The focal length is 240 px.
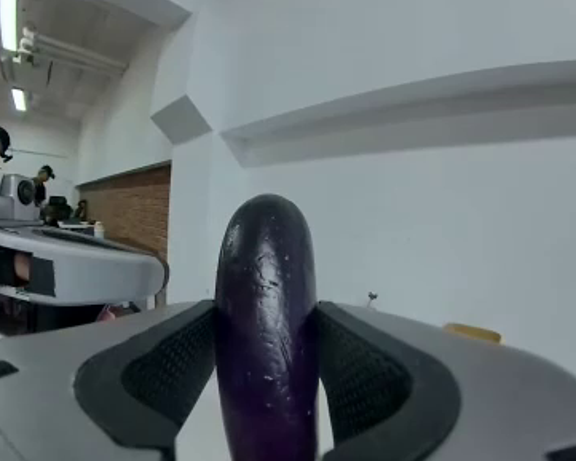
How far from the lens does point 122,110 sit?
2278 millimetres

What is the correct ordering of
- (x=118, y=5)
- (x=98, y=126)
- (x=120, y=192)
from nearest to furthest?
(x=118, y=5), (x=120, y=192), (x=98, y=126)

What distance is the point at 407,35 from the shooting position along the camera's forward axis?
0.542 metres

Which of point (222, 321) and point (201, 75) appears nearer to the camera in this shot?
point (222, 321)

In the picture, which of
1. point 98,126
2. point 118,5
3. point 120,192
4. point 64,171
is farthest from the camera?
point 64,171

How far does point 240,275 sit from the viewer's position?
0.105 metres

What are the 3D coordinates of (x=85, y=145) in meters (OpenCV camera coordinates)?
(-4.290, -1.626, 3.861)

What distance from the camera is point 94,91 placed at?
3.320 metres

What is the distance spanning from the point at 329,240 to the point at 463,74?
70.6 cm

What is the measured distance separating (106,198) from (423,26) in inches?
161.26

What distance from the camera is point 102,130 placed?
9.477 ft

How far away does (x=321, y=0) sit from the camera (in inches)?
26.77

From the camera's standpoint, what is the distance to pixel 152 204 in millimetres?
2013

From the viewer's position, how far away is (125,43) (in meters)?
2.192

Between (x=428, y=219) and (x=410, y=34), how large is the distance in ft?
1.895

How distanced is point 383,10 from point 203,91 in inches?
33.20

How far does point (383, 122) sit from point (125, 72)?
3.485 meters

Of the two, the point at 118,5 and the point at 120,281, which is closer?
the point at 120,281

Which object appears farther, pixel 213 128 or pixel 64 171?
pixel 64 171

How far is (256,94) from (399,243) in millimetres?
810

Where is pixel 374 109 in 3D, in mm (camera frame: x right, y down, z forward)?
(318, -423, 769)

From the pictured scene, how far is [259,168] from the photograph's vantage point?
1133mm

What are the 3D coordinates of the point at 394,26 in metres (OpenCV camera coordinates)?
(0.354, -0.618, 0.556)
